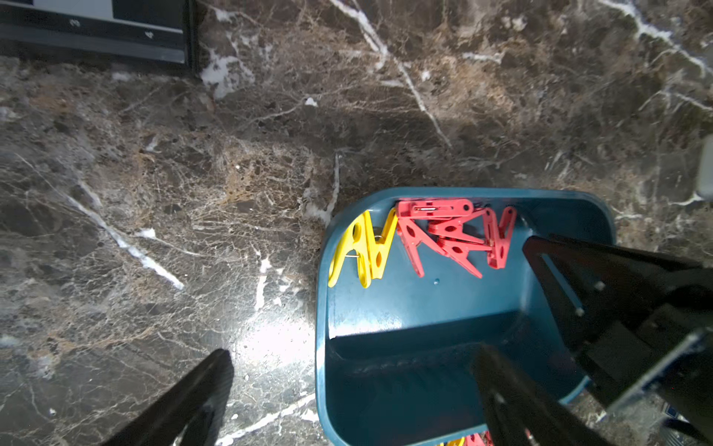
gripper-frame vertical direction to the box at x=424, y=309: down
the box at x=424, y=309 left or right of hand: right
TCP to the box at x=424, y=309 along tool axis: 109mm
